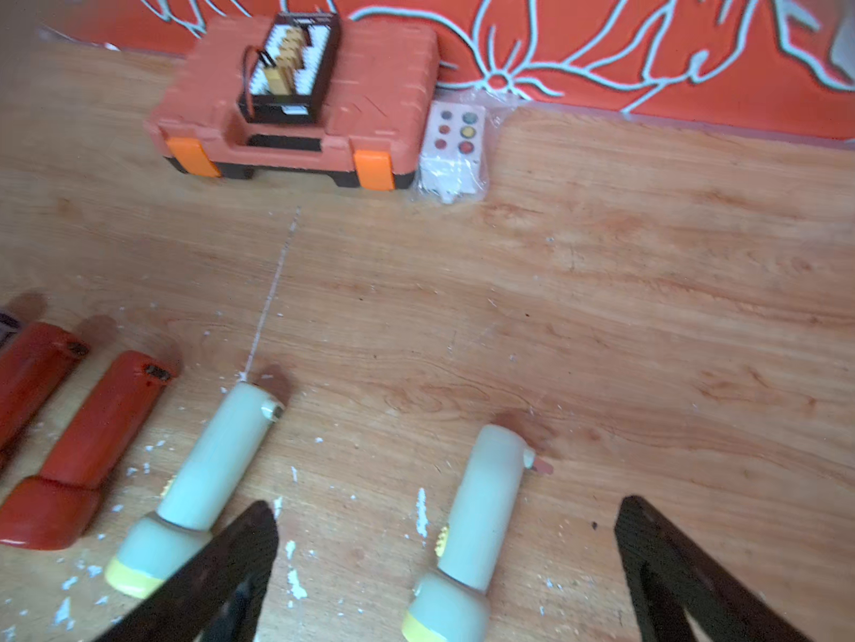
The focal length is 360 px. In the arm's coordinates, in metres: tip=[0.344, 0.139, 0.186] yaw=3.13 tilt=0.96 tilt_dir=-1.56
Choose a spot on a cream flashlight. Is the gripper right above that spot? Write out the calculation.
Cream flashlight: at (478, 523)
Where the gripper would land: (453, 520)
Error right in the image ≈ 0.015 m
Error up in the image ≈ -0.001 m
Image right, in the arm's axes = (cos(yaw), sin(yaw)) = (cos(3.13), sin(3.13)) = (-1.000, 0.012)
Image up, in the arm's axes = (-sin(yaw), cos(yaw)) = (-0.012, -1.000)
Move = error right × image right + error up × image up = 0.015 × (-1.000, 0.012) + (-0.001) × (-0.012, -1.000) = (-0.015, 0.001) m
Goal = tip + move = (0.344, 0.139) + (-0.015, 0.001) = (0.329, 0.140) m
Distance to move = √((-0.015)² + 0.001²) = 0.015 m
Lined up (within 0.02 m)? 0.015 < 0.02, so yes
